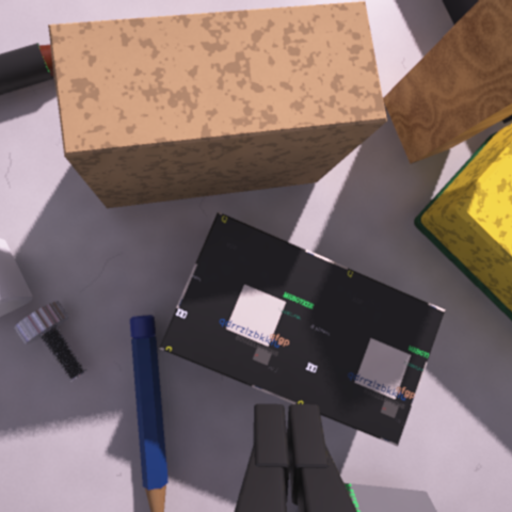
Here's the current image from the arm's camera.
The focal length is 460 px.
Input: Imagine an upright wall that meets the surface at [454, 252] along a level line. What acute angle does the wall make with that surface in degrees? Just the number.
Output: 1
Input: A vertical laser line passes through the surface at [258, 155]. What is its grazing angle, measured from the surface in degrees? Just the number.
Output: 0
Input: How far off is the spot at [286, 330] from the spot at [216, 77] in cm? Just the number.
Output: 9
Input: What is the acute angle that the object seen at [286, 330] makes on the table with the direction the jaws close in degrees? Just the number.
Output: 22
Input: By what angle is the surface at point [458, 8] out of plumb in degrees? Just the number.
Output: 0
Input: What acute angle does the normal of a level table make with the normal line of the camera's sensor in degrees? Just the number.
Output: 11
